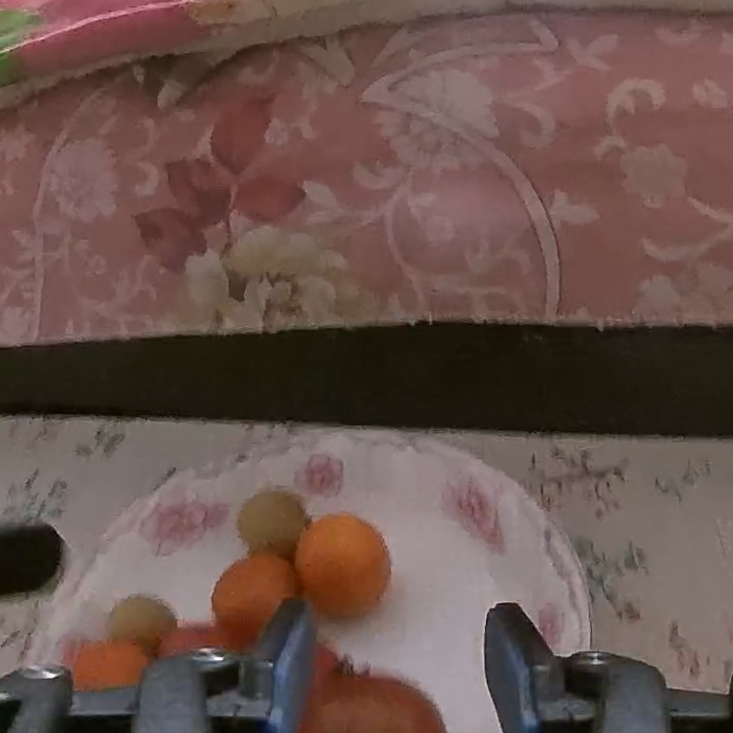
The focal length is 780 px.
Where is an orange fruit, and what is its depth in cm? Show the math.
Pixel: (340, 551)
Opposite edges: (343, 514), (343, 618)
Span in the image = 618 - 514 = 104 px
Physical span ≈ 3.4 cm
Depth = focal length × physical span / span in the image = 780 × 3.4 / 104 = 25.5 cm
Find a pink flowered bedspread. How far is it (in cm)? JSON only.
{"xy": [594, 167], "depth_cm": 25.9}
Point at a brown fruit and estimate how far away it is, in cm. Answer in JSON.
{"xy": [271, 518], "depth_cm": 27.5}
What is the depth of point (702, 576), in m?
0.252
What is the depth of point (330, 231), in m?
0.296
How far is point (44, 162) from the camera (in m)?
0.323
